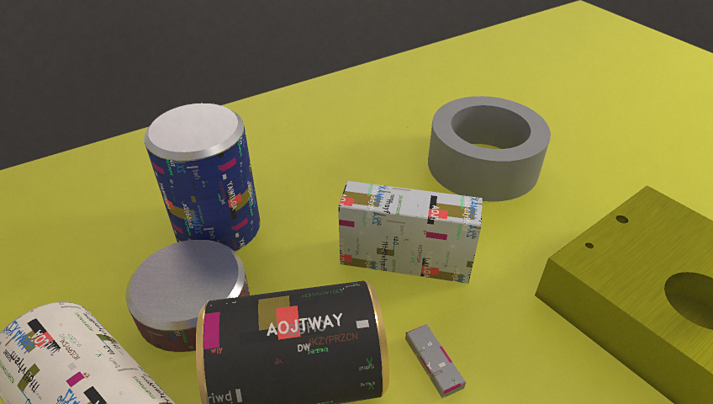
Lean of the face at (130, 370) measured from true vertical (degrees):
39
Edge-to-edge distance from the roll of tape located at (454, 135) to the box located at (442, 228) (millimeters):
74
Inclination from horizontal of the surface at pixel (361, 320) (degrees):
17
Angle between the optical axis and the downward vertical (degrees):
48
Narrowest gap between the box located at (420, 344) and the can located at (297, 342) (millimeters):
25
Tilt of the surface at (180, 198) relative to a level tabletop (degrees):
90
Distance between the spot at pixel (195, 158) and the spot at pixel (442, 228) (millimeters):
186
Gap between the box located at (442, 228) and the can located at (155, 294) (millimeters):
77
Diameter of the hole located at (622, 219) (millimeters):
9
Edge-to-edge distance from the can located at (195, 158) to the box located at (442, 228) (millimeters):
78
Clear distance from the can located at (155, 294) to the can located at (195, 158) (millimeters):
5
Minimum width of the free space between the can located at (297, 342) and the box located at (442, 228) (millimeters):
54
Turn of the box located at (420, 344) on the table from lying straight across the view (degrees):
65
